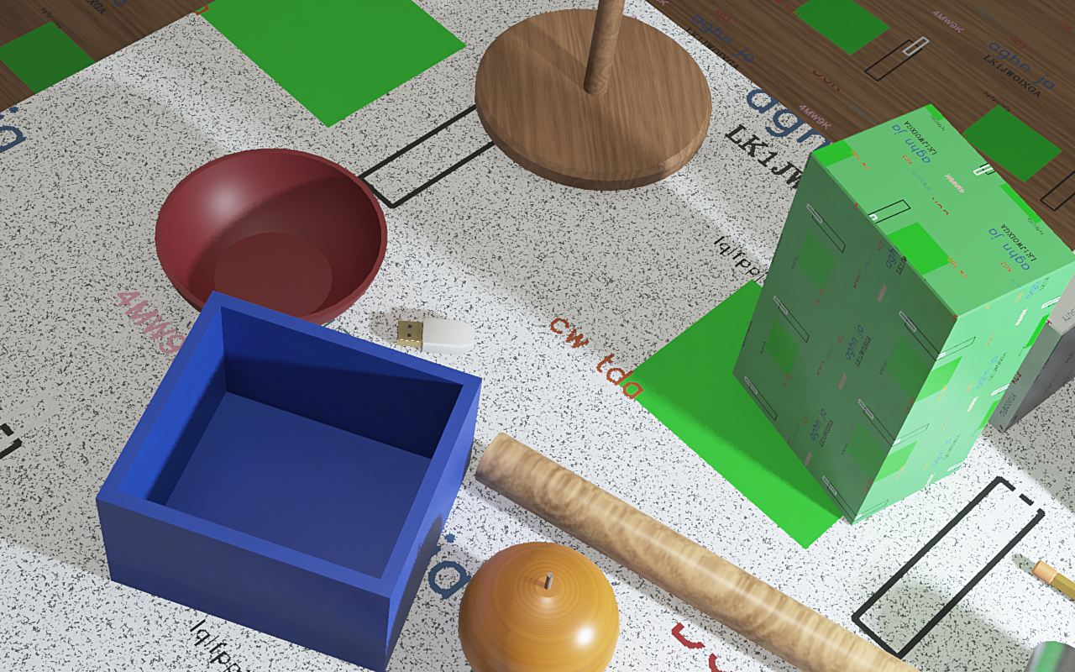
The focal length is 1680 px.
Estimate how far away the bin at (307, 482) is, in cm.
71.0
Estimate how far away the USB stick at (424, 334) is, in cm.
80.7
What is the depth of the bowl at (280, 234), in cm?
78.5
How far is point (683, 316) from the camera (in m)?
0.836
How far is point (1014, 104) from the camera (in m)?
2.167
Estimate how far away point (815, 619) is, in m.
0.714
